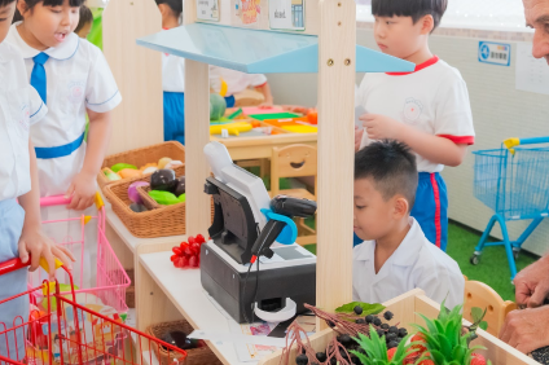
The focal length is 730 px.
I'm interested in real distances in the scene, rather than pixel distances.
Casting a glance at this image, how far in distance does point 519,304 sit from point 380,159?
1.87ft

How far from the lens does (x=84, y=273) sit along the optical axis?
2.76 meters

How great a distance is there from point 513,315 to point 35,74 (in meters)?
1.95

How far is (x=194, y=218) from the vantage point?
230cm

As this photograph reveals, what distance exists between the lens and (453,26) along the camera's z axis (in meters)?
4.92

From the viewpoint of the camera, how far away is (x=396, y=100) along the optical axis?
2.67 meters

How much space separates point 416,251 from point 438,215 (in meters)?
0.53

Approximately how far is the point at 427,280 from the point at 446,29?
126 inches

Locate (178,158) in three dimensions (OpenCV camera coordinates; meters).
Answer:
(-0.47, -0.12, 3.60)

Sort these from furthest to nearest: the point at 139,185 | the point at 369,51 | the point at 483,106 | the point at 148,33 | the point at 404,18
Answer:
the point at 483,106 → the point at 148,33 → the point at 139,185 → the point at 404,18 → the point at 369,51

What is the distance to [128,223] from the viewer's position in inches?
104

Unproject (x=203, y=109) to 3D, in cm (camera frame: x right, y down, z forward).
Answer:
(-22, -23, 224)

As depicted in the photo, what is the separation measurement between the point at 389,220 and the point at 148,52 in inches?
74.7

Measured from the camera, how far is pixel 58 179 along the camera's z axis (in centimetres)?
291

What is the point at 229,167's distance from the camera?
74.4 inches

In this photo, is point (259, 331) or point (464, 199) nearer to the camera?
point (259, 331)

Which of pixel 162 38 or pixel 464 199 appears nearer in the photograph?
pixel 162 38

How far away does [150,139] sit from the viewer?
12.2 ft

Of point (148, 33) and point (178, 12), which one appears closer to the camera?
point (148, 33)

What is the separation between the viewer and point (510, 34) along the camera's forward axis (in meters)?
4.32

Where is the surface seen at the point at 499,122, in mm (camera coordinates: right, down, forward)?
(1421, -381, 4543)

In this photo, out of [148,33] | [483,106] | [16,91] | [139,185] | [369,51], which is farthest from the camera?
[483,106]

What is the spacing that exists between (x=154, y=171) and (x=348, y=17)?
1.79 metres
